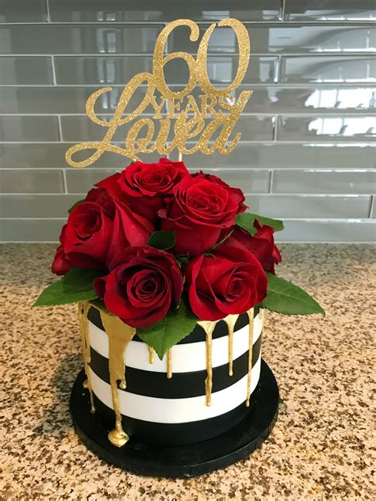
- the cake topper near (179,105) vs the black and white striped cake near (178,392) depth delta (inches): 3.7
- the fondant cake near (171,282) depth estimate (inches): 22.7
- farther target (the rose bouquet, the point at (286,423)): point at (286,423)
